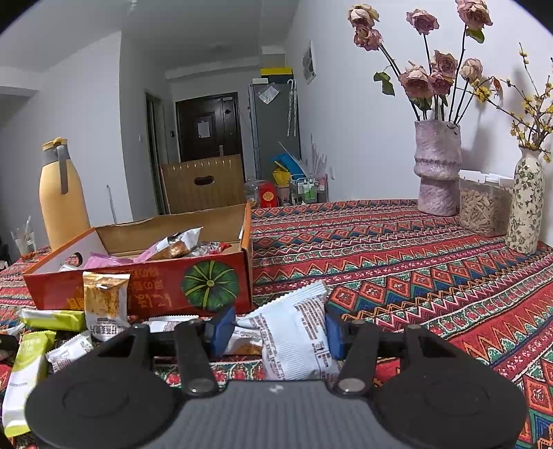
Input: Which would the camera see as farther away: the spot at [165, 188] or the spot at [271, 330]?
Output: The spot at [165, 188]
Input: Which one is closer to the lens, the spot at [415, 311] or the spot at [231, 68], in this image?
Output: The spot at [415, 311]
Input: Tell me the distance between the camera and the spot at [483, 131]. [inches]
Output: 17 inches
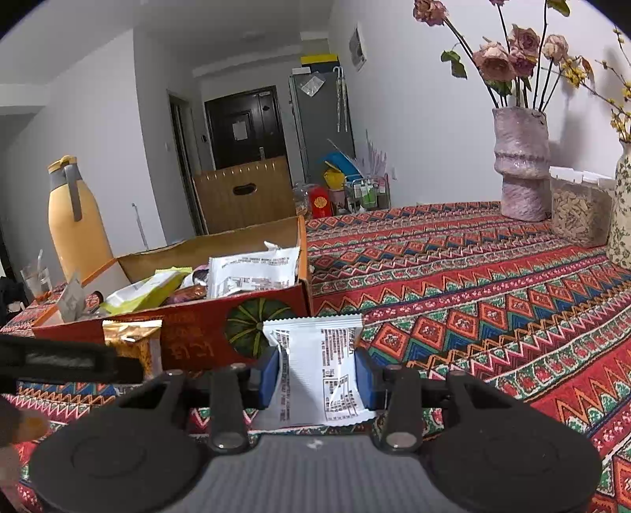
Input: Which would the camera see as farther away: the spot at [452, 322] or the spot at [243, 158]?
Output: The spot at [243, 158]
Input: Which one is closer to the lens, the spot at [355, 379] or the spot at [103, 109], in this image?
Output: The spot at [355, 379]
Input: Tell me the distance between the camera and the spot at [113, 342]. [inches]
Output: 7 inches
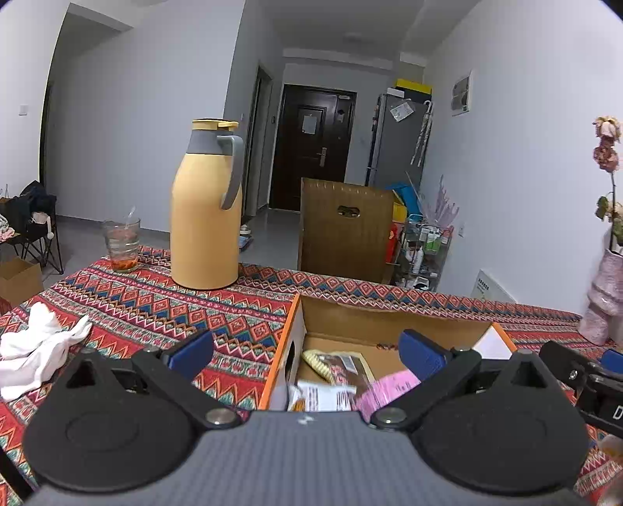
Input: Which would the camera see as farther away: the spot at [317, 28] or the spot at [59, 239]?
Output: The spot at [317, 28]
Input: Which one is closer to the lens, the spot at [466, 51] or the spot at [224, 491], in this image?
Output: The spot at [224, 491]
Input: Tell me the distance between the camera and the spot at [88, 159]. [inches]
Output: 100 inches
